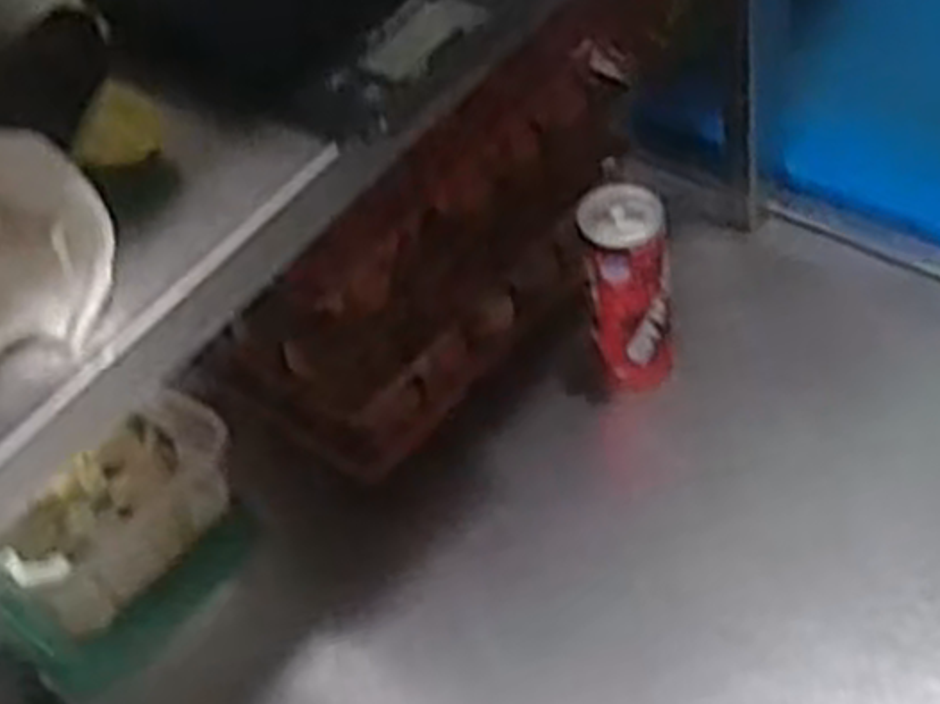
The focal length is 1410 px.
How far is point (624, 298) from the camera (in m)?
0.915
